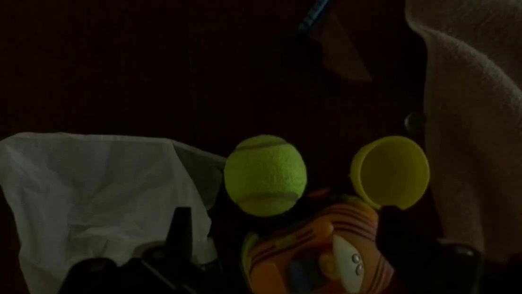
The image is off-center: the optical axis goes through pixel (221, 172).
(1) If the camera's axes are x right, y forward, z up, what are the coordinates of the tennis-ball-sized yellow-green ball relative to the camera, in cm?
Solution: (3.2, 25.1, -0.2)
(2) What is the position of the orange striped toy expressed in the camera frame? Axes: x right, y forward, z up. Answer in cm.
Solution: (7.4, 26.5, -3.8)
